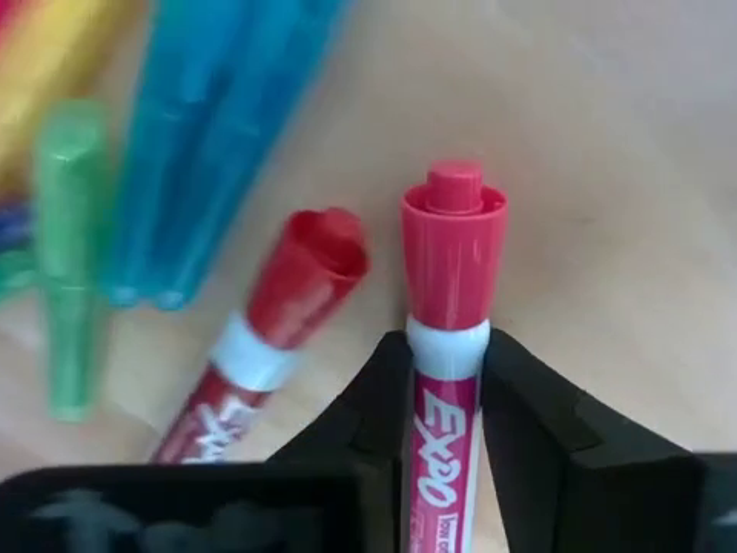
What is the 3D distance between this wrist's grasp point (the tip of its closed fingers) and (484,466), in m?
0.035

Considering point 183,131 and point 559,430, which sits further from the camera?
point 183,131

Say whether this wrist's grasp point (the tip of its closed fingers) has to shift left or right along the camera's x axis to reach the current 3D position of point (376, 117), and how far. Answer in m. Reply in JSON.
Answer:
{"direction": "left", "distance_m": 0.017}

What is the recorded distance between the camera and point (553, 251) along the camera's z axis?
0.308 feet

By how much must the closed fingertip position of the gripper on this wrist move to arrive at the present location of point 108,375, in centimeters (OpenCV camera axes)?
(-8.6, 0.8, 2.7)

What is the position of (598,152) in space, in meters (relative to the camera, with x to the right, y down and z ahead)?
(0.040, -0.021, 0.084)

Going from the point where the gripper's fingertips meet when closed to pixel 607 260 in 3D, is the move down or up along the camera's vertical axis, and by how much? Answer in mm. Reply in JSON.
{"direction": "up", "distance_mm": 21}

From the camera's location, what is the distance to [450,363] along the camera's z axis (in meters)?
0.095

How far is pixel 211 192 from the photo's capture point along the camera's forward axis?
9.3 cm

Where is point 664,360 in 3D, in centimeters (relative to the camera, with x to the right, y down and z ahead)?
(6.2, 1.8, 10.0)

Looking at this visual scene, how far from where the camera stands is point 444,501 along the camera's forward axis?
10.6 centimetres

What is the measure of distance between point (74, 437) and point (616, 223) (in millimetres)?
155

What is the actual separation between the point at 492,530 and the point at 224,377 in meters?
0.087

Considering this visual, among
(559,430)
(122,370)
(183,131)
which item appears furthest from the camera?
(122,370)

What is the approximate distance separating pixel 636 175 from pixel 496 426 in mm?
51

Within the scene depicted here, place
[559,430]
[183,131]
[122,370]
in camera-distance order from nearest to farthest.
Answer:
[559,430] < [183,131] < [122,370]

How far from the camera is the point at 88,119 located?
0.095 m

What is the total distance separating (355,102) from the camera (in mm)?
89

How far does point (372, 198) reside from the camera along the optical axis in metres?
0.097

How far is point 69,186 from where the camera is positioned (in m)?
0.097

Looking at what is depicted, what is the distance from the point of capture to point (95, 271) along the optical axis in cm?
10.9

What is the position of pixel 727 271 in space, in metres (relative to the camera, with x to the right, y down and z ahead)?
(0.067, -0.001, 0.089)

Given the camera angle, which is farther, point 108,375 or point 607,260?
point 108,375

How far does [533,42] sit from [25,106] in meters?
0.090

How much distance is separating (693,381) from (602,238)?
0.040m

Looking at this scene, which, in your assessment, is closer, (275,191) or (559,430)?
(559,430)
